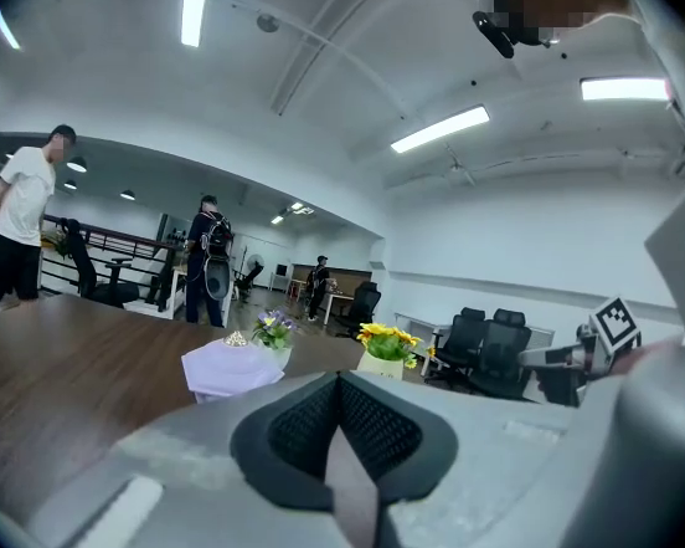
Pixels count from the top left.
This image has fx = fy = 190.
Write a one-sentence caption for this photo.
A wide-angle gripper view shows a wooden table with flowers in an office where several people are standing.
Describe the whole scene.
A gripper camera looks across a brown tabletop holding a pale purple object and two pots of flowers. Behind it is a white-walled office with black chairs, desks and bright ceiling lights. Three people stand in the left and middle of the background, one in a white T-shirt and the others in dark clothes.
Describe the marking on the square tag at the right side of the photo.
Black-and-white blocky square code
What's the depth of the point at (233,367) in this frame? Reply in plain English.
It's about 11 cm away.
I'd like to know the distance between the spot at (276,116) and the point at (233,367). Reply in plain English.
343 cm
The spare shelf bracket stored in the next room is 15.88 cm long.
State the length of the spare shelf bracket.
15.88 cm
